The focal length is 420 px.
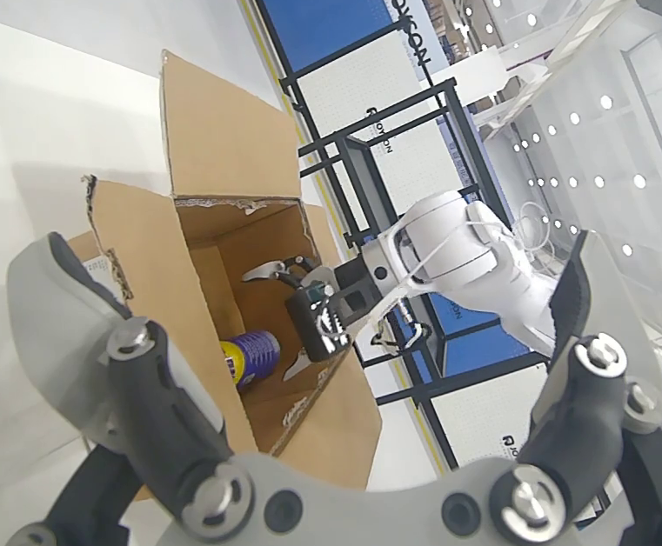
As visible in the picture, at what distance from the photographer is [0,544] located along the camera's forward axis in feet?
1.018

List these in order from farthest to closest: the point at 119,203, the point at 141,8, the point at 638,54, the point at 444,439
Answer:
the point at 638,54
the point at 444,439
the point at 141,8
the point at 119,203

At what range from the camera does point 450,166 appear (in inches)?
122.34

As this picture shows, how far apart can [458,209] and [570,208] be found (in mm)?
6558

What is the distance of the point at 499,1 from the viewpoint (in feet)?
16.564

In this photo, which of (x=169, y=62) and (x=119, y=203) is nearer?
(x=119, y=203)

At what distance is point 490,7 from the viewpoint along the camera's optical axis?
5127mm

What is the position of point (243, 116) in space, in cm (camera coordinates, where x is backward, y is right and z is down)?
(-45.3, -9.8, -17.2)

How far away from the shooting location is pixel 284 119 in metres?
0.573

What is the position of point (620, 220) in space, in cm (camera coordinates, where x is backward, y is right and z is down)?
(-548.1, 414.3, -71.7)

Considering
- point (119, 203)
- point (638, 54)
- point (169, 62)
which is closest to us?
point (119, 203)

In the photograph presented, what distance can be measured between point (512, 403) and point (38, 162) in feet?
11.725

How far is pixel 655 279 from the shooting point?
530.7 centimetres

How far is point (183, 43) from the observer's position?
2.112m

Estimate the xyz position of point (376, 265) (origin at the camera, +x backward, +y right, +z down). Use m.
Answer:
(-0.442, 0.048, -0.008)

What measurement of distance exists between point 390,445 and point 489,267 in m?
2.682

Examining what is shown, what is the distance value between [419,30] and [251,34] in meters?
1.366

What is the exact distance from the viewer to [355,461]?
0.496 m

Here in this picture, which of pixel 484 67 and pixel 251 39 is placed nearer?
pixel 251 39

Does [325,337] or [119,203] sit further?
[325,337]

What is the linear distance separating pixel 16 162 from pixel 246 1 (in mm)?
3482

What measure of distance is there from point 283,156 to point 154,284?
334 mm

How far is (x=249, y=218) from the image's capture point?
591mm
